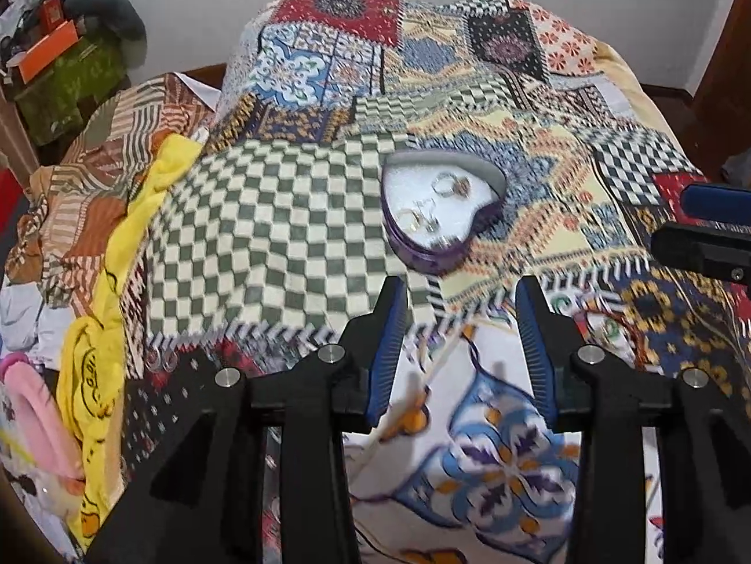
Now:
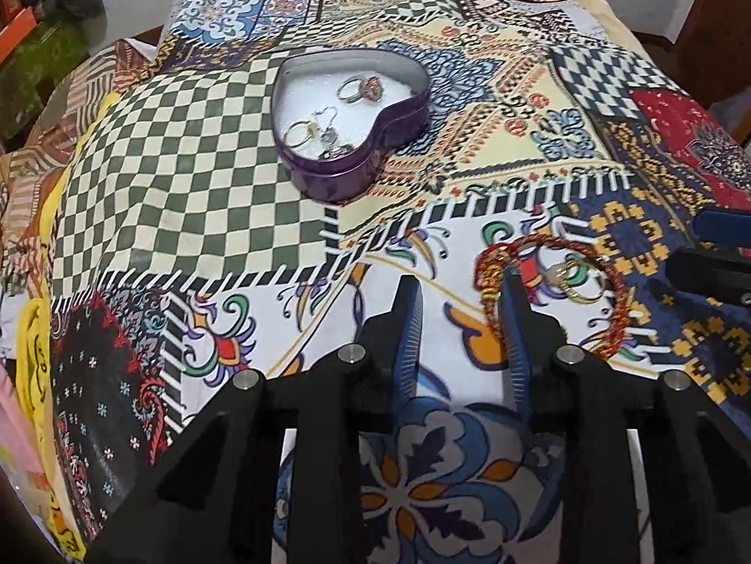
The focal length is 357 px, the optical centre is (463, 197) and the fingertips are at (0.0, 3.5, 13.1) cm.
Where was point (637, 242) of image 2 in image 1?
[653, 310]
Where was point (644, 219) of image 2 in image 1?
[658, 292]
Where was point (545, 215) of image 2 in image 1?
[592, 292]
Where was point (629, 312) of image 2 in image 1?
[645, 355]
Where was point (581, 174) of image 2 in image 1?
[615, 260]
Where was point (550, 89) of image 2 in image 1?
[593, 186]
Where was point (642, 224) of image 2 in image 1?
[657, 297]
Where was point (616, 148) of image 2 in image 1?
[641, 233]
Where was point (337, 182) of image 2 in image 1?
[438, 260]
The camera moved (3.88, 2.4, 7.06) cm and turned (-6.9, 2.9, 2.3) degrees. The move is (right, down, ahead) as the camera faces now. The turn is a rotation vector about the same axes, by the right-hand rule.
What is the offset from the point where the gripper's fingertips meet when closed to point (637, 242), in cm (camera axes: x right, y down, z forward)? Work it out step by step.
In image 1: (653, 310)
Lens distortion: too large to triangulate
Estimated depth ≈ 15.6 cm
Right of the camera ≈ 8.4 cm
Down from the camera ≈ 2.2 cm
From the fingertips = (right, down, depth) − fingertips = (8.4, 2.2, 15.6) − (0.0, 3.5, 13.1) = (8.4, -1.3, 2.5) cm
Between the fingers? no
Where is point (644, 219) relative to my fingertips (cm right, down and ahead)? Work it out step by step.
In image 1: (658, 292)
Lens distortion: too large to triangulate
Estimated depth ≈ 16.7 cm
Right of the camera ≈ 9.4 cm
Down from the camera ≈ 1.1 cm
From the fingertips = (right, down, depth) − fingertips = (9.4, 1.1, 16.7) − (0.0, 3.5, 13.1) = (9.4, -2.4, 3.6) cm
Between the fingers? no
